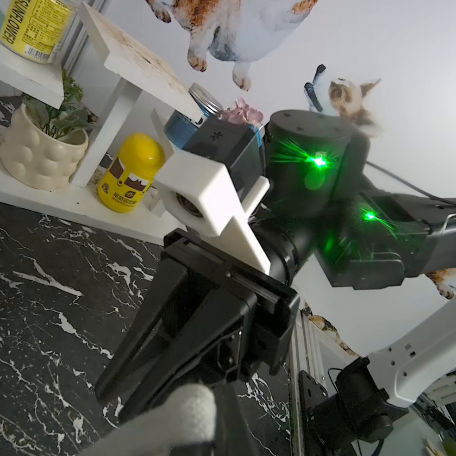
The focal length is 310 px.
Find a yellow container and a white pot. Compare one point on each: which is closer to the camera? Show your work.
Yellow container: at (127, 180), depth ≈ 49.7 cm
White pot: at (40, 160), depth ≈ 41.8 cm
Compare the depths: 41.8 < 49.7
Closer: white pot
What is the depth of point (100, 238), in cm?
49.0
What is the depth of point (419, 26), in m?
0.564
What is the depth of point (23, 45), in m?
0.344
